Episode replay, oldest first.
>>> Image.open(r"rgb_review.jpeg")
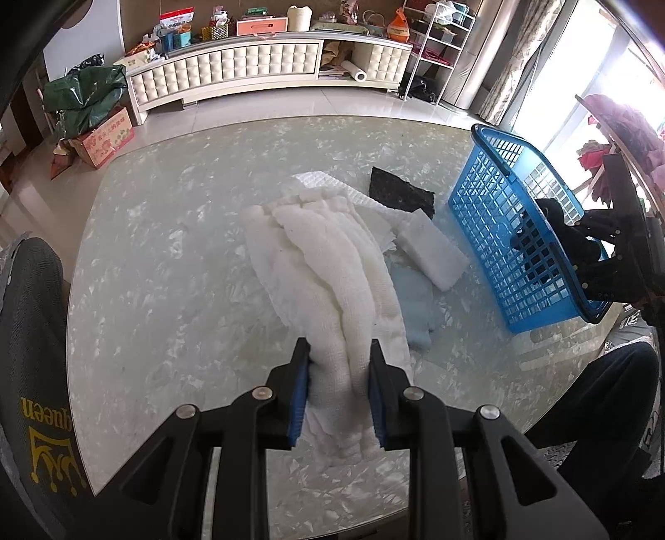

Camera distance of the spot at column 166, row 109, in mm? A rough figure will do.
approx. 1013 millimeters
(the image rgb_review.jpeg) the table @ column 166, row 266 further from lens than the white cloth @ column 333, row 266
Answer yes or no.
yes
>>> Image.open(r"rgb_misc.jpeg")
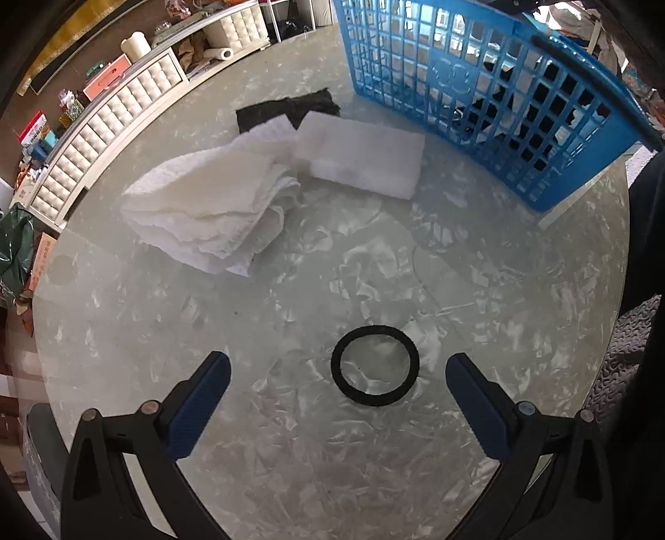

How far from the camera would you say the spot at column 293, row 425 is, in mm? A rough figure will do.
approx. 128 millimeters
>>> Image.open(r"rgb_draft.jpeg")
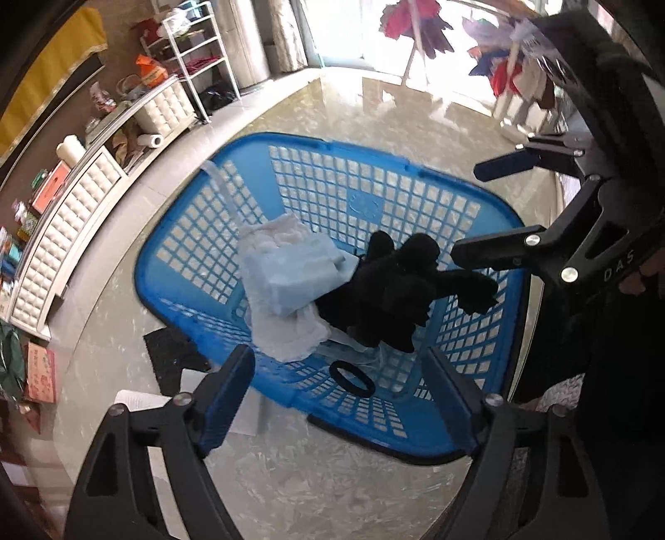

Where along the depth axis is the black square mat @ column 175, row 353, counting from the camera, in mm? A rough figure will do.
approx. 252 millimeters
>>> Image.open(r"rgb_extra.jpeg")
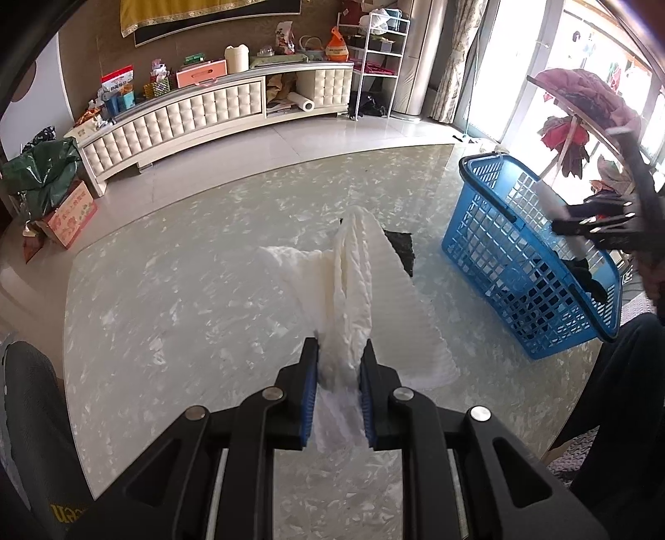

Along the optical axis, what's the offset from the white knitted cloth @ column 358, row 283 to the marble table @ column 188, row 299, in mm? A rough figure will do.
approx. 146 millimeters
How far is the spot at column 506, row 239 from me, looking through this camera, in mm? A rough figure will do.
approx. 214 millimeters
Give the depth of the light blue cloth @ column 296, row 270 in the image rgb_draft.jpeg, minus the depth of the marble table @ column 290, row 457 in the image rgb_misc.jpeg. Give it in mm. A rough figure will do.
81 millimeters
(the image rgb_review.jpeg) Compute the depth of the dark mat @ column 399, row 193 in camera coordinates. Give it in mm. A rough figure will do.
approx. 319 millimeters
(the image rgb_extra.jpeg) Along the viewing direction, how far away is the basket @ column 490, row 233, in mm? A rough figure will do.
approx. 230 millimeters
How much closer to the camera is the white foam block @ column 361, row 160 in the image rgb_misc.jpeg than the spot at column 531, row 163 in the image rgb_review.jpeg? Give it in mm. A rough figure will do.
118 millimeters
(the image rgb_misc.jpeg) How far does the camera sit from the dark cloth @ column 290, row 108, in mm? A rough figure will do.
approx. 194 millimeters
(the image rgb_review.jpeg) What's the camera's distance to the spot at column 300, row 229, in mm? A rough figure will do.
approx. 111 millimeters
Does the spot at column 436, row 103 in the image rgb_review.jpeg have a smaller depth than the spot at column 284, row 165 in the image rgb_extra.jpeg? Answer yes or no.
no
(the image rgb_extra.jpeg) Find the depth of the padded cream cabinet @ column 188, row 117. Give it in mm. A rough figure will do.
approx. 975 millimeters
